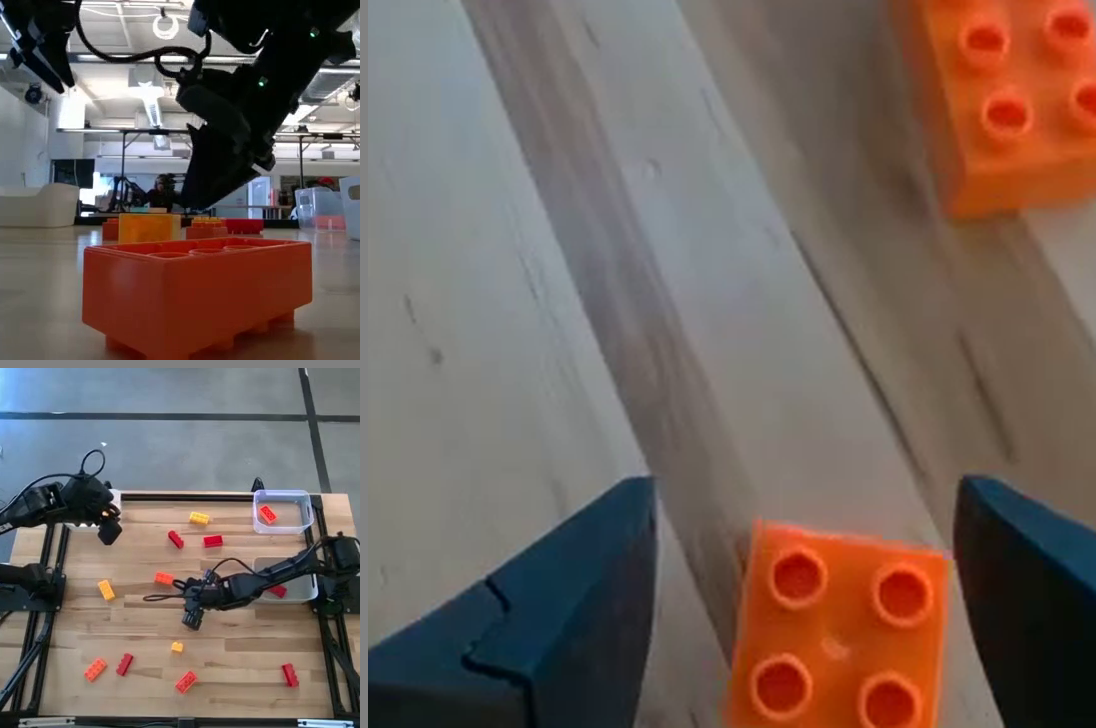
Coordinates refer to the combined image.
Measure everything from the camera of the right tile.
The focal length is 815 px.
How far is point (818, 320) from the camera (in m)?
0.159
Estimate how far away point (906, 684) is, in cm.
11.9
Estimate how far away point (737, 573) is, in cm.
14.7
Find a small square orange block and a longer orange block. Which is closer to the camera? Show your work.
Small square orange block: pixel (835, 636), depth ≈ 12.4 cm
Longer orange block: pixel (1004, 48), depth ≈ 14.8 cm
Comparison: 12.4 < 14.8
Closer to the camera: small square orange block
